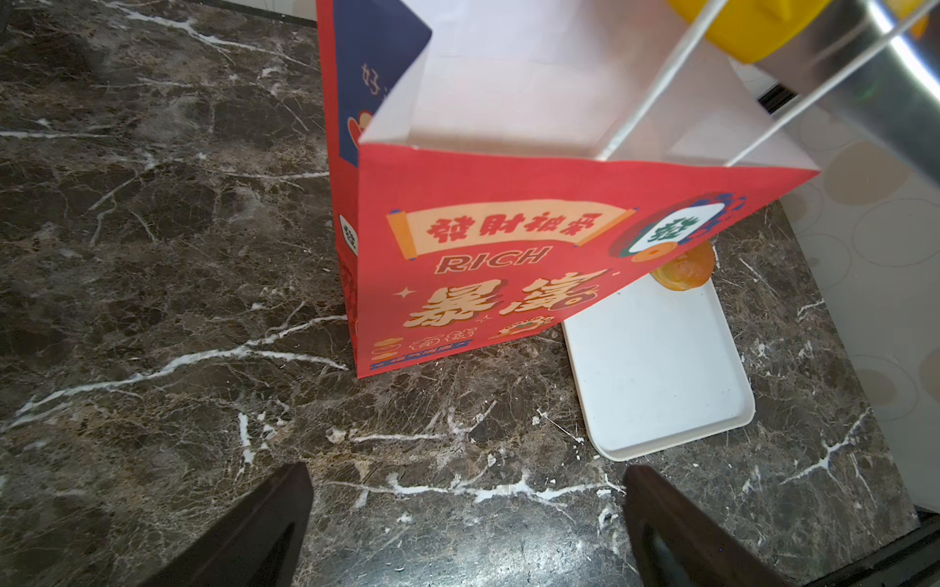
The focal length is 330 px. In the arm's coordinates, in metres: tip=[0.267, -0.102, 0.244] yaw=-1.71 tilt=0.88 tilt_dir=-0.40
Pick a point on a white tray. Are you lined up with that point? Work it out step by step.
White tray: at (661, 380)
Spot straight below the gripper: (392, 443)
Offset right in the image: about 0.333 m
Offset up in the image: about 0.064 m
Image right, in the arm's axes = (cos(yaw), sin(yaw)) = (cos(-1.71), sin(-1.71)) = (-0.139, -0.990)
Image up, in the arm's axes = (-sin(yaw), cos(yaw)) = (0.990, -0.139)
Move = offset right * image right + offset up * image up = 0.333 * (-0.139, -0.990) + 0.064 * (0.990, -0.139) = (0.017, -0.339) m
Target = tip + move = (0.267, -0.102) + (0.017, -0.339) = (0.284, -0.441) m
Length of the move = sqrt(0.017^2 + (-0.339)^2) = 0.339 m
Lined up (within 0.02 m)? 0.339 >= 0.02, so no
